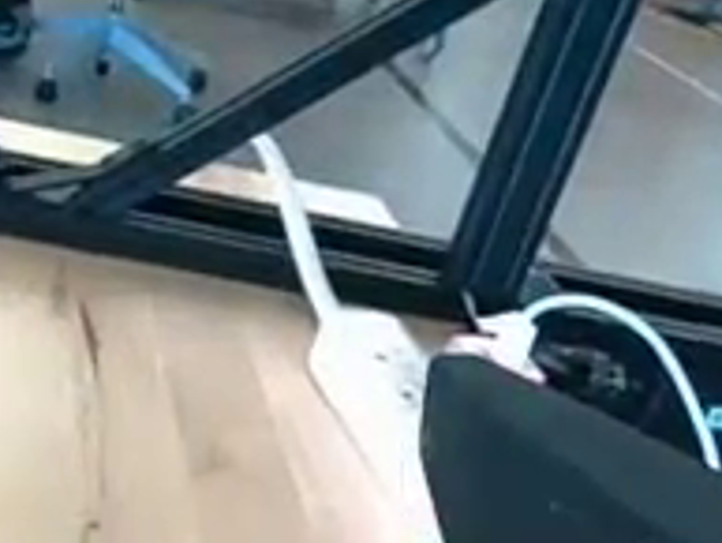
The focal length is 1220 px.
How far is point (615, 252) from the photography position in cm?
303.0

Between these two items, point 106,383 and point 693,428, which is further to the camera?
point 693,428

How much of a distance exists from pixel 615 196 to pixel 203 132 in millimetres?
2891

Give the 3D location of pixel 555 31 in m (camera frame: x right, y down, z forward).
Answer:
(0.094, -0.121, 0.644)

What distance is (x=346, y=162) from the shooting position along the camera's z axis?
3.340 meters

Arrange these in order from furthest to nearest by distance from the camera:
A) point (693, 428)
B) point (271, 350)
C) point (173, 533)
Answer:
point (693, 428), point (271, 350), point (173, 533)

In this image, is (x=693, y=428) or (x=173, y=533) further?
(x=693, y=428)

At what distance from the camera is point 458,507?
103 mm

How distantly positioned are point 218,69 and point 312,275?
2.845 metres

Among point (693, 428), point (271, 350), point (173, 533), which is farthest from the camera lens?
point (693, 428)

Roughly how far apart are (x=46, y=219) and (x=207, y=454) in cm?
18.5

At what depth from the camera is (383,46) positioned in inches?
24.41

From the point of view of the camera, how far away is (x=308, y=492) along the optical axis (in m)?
0.497

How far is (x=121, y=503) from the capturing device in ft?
1.460

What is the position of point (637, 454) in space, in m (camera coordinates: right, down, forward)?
(0.018, 0.012, 0.090)

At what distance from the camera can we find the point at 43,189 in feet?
2.021

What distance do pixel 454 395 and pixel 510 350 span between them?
494 millimetres

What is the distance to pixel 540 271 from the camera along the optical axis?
717mm

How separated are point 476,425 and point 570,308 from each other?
61.4 cm

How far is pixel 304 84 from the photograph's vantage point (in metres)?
0.618

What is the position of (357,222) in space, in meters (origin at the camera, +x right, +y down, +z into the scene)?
(-0.004, -0.028, 0.717)

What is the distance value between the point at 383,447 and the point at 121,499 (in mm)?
138
